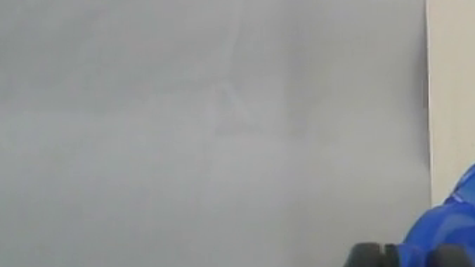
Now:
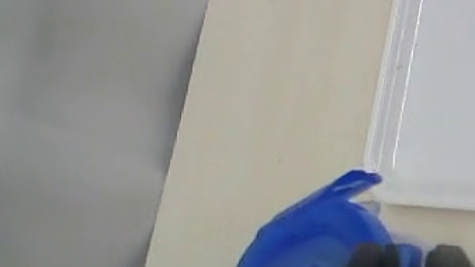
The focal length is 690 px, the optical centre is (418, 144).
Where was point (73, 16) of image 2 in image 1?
[315, 40]
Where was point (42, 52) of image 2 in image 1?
[299, 81]
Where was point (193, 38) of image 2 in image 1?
[421, 30]
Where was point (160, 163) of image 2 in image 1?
[421, 157]
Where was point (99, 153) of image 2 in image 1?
[367, 160]
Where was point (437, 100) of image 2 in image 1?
out of view
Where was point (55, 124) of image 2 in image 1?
[325, 143]
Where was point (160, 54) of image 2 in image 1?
[396, 53]
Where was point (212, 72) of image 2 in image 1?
[447, 57]
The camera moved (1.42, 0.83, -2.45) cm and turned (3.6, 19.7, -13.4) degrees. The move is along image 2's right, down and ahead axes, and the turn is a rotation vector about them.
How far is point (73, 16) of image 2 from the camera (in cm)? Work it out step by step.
Match in image 1: (315, 40)
Lens distortion: small
Without the rotation = (315, 40) rotated by (-3.6, -19.7, 13.4) degrees = (79, 22)
Parallax in x = 79 - 73 = 6 px, too small to triangulate
Depth by eye ~ 55.7 cm
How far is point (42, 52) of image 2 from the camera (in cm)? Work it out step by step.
Match in image 1: (299, 81)
Lens distortion: too large to triangulate
Depth by eye ~ 53.9 cm
